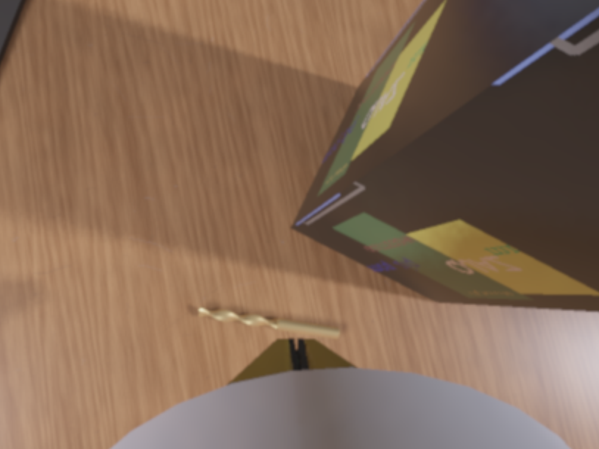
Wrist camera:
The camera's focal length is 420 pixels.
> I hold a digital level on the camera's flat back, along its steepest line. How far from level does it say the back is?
15 deg
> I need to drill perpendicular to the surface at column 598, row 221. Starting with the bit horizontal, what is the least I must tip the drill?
0 deg
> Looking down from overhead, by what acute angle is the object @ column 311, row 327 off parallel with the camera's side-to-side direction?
8 deg
